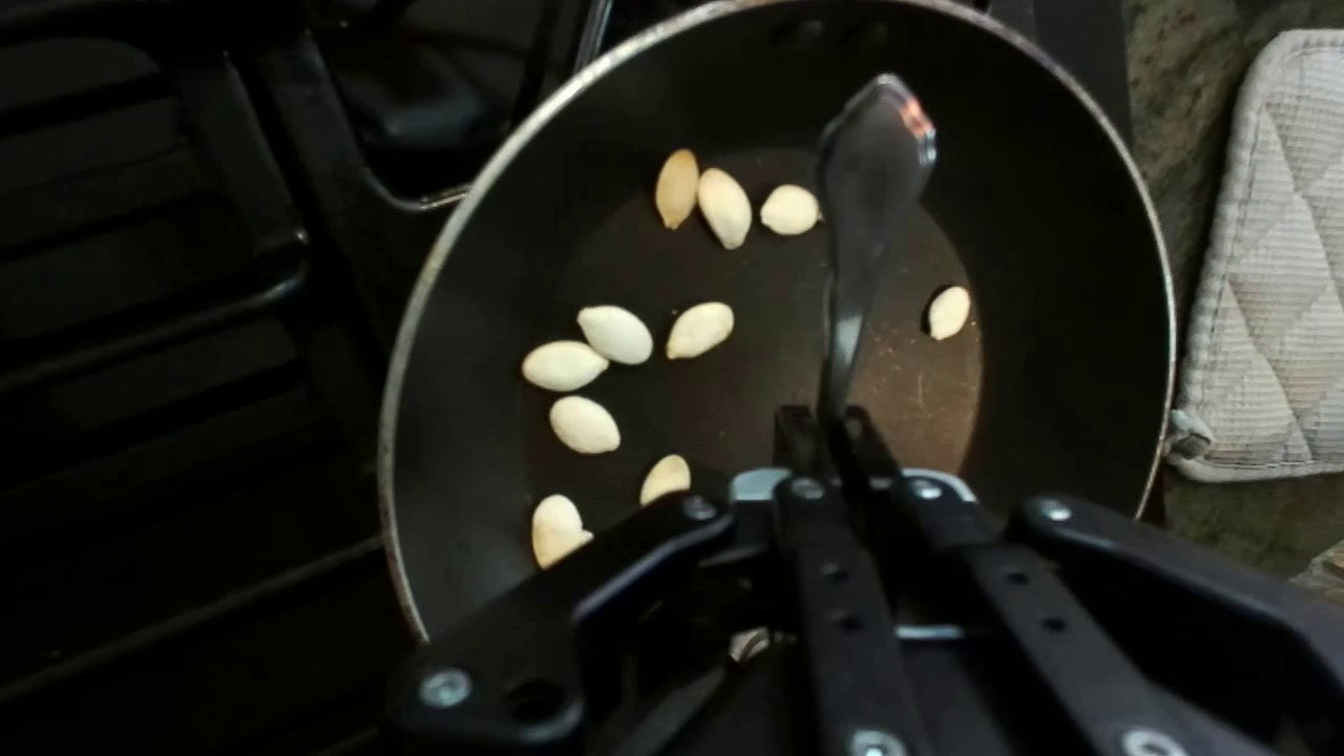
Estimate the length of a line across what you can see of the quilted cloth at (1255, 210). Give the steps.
True span ≈ 19.0 cm
Edges: (1255, 62), (1255, 479)
Span in pixels = 479 - 62 = 417 px
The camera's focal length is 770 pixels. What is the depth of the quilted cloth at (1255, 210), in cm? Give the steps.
Depth = focal length · true span / span in pixels = 770 · 19.0 / 417 = 35.1 cm
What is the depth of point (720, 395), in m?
0.206
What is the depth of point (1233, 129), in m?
0.321
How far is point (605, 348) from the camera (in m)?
0.191
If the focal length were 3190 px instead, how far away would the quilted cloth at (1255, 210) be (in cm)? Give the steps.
Depth = focal length · true span / span in pixels = 3190 · 19.0 / 417 = 145.3 cm
